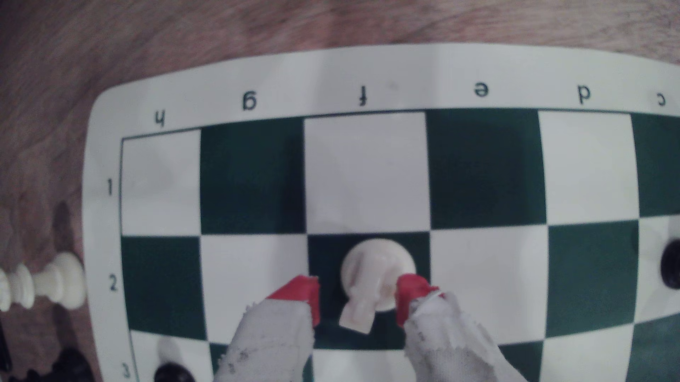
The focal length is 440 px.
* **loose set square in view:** 0
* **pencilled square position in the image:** pencilled square not found
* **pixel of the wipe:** wipe not visible
